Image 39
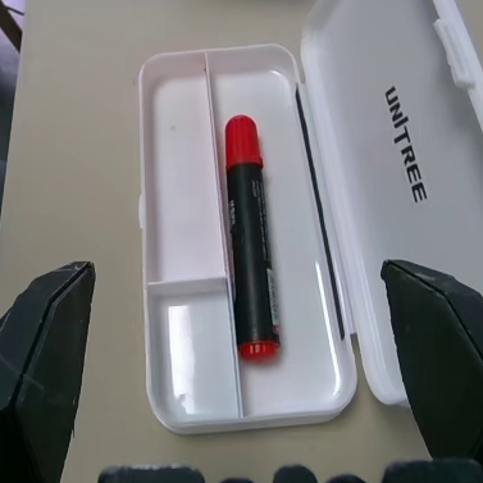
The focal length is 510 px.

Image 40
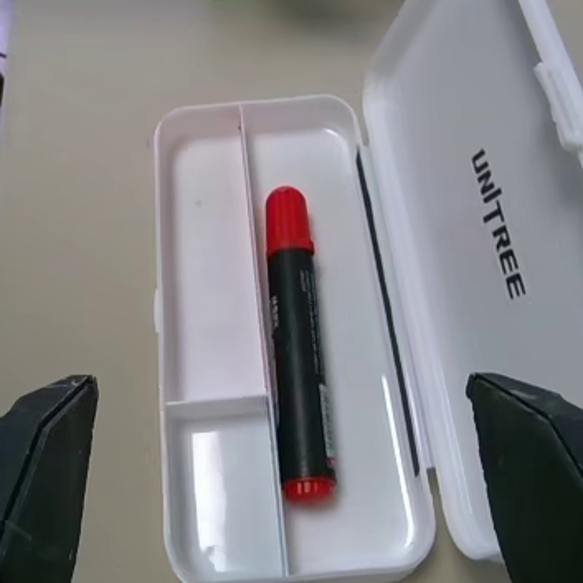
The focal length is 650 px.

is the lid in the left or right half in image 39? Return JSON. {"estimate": "right"}
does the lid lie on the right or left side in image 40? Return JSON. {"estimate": "right"}
